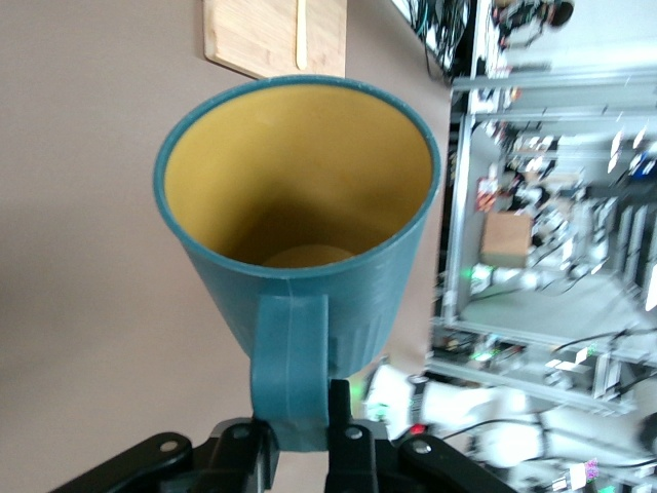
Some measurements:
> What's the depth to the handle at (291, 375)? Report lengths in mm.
90 millimetres
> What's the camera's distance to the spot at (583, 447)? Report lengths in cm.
84.4 centimetres
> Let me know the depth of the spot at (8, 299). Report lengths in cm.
30.2 centimetres
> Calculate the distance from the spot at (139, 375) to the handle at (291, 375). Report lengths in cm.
39.2 centimetres
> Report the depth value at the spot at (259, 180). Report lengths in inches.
5.9 inches
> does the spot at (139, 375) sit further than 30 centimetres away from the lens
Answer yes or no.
yes
